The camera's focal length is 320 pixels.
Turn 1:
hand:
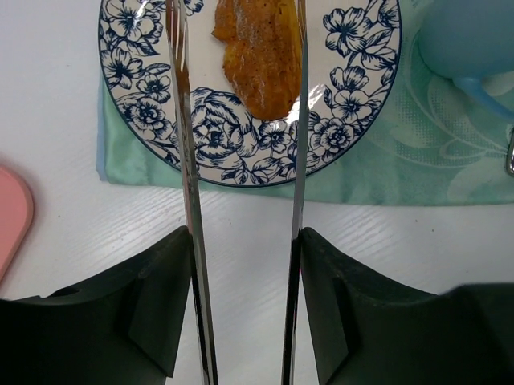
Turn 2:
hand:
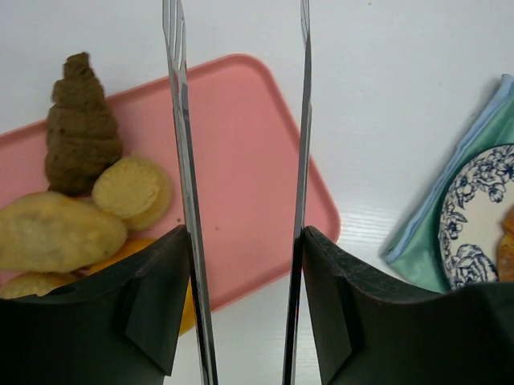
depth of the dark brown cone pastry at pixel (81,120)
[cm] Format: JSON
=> {"value_cm": 23.3}
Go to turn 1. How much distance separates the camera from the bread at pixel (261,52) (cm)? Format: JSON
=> {"value_cm": 21.0}
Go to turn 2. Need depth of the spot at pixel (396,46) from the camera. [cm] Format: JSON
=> {"value_cm": 36.0}
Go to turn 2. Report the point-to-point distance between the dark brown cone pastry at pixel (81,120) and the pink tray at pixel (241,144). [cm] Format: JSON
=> {"value_cm": 14.0}
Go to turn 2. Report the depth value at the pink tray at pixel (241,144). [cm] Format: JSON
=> {"value_cm": 31.3}
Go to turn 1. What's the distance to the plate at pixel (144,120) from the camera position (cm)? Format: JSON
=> {"value_cm": 23.3}
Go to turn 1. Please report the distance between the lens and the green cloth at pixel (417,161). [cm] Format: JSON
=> {"value_cm": 24.7}
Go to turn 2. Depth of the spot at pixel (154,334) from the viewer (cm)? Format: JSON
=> {"value_cm": 9.5}
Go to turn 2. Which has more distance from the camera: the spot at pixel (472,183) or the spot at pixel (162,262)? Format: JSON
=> {"value": "spot at pixel (472,183)"}
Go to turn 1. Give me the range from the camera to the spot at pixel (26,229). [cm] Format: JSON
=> {"value_cm": 25.1}
